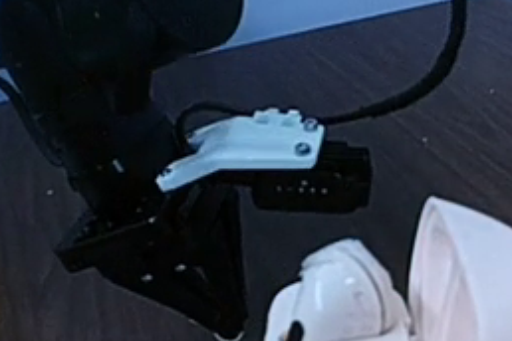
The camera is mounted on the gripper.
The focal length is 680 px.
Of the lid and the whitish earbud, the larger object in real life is the lid.
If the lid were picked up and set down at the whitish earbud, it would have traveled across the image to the left.
